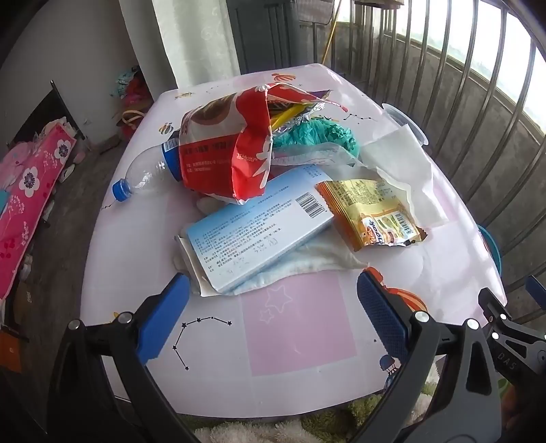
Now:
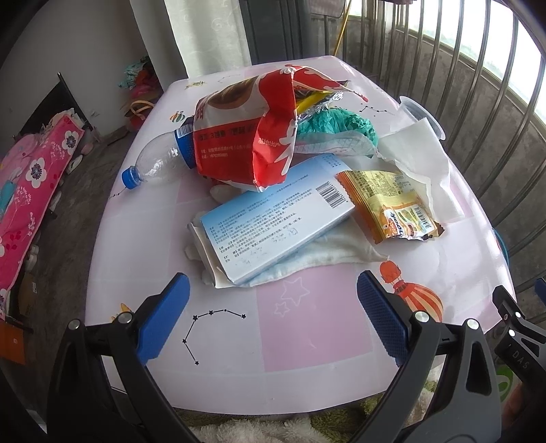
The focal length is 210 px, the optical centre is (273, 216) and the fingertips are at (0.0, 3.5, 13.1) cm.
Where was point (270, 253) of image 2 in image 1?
[252, 262]
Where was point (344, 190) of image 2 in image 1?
[324, 200]
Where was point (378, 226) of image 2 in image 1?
[357, 234]
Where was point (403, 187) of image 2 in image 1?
[384, 194]
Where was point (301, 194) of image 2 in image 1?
[282, 205]
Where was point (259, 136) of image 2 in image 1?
[237, 151]
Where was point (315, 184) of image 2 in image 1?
[295, 195]
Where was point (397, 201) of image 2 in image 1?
[377, 209]
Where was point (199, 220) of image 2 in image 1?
[185, 232]
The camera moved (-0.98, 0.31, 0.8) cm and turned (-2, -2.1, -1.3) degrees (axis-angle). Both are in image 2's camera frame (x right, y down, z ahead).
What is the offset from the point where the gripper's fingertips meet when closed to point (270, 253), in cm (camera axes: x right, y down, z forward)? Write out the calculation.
Match in image 1: (252, 262)
Lens distortion: too large to triangulate
Estimated depth ~ 16.3 cm
Right of the camera = (x - centre x) * depth / focal length = (270 - 273) * 16.3 / 210 = -0.2 cm
Down from the camera = (y - centre y) * depth / focal length = (253 - 216) * 16.3 / 210 = 2.9 cm
From the fingertips = (right, down, depth) - fingertips = (-0.2, 2.9, 16.3) - (0.0, 3.5, 13.1) = (-0.2, -0.6, 3.2) cm
Would the fingertips close on that exact spot? no
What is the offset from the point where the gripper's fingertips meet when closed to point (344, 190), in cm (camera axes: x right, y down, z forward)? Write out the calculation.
Match in image 1: (324, 200)
Lens distortion: too large to triangulate
Estimated depth ~ 18.4 cm
Right of the camera ~ 6.5 cm
Down from the camera ~ -2.4 cm
From the fingertips = (right, down, depth) - fingertips = (6.5, -2.4, 18.4) - (0.0, 3.5, 13.1) = (6.5, -5.9, 5.3) cm
Would the fingertips close on that exact spot? no
